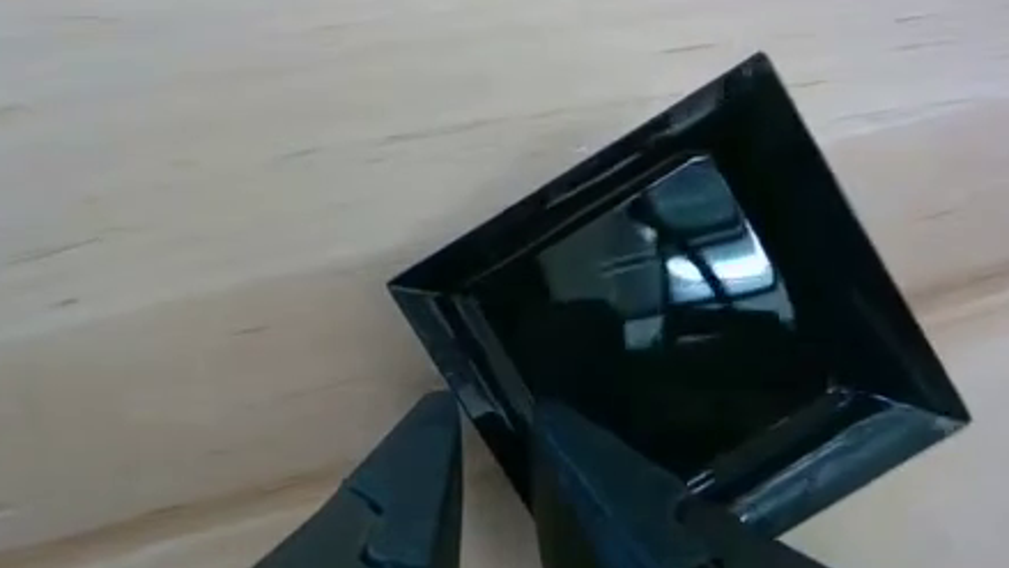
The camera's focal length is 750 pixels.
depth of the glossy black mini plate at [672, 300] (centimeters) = 10.8
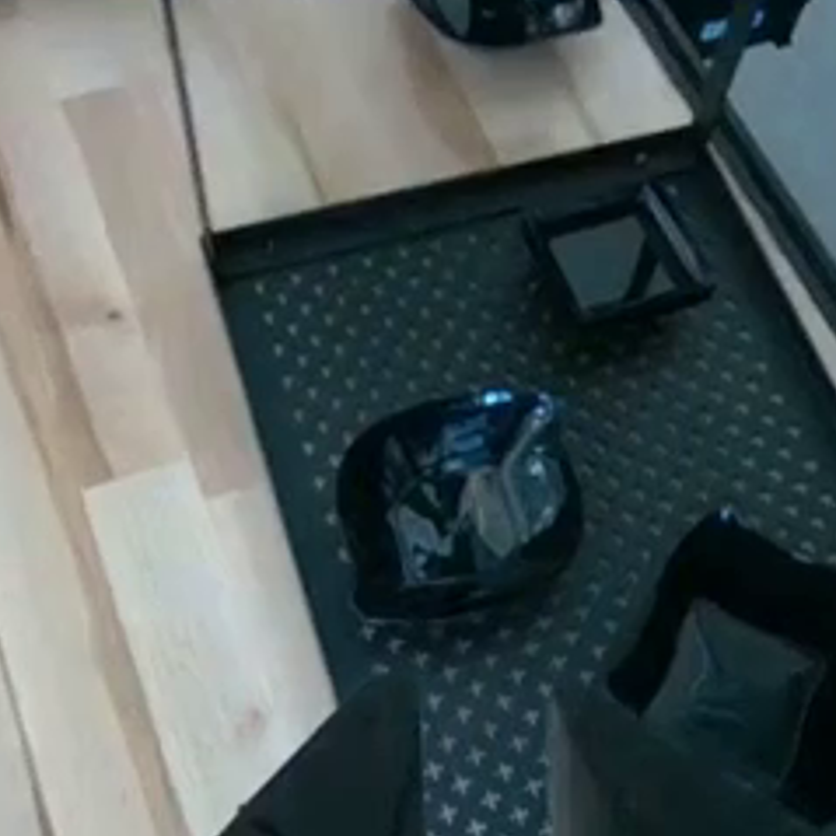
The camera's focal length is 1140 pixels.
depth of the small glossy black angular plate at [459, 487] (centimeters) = 41.5
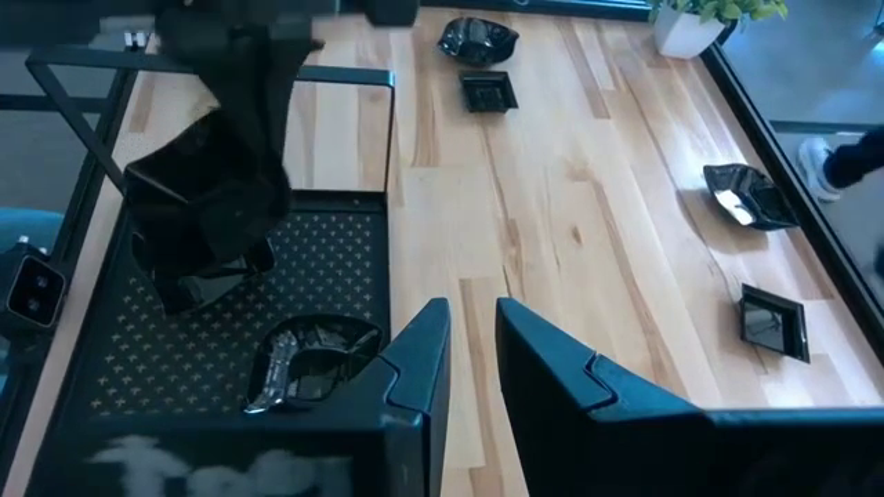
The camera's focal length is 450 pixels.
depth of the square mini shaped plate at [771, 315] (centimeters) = 43.6
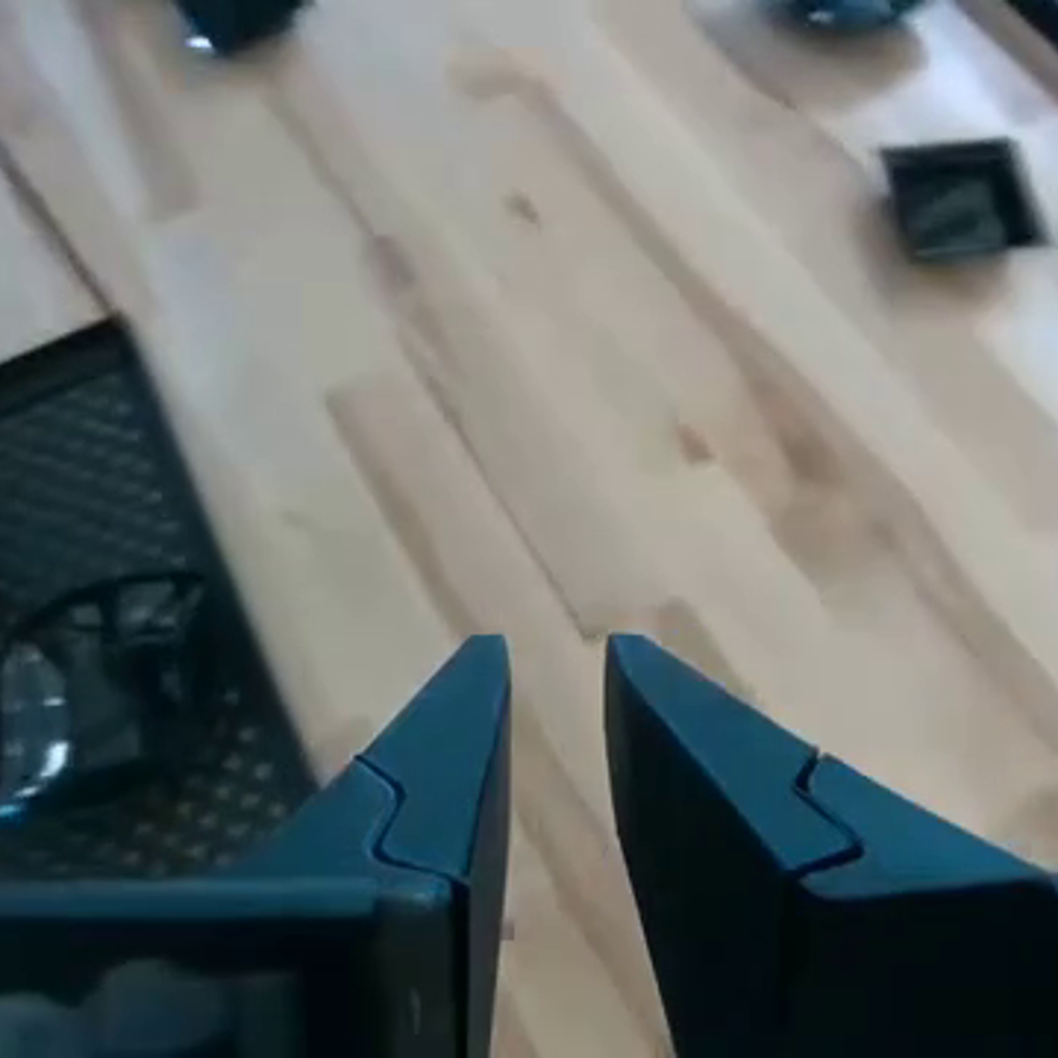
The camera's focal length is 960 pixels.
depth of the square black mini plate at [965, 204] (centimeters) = 43.5
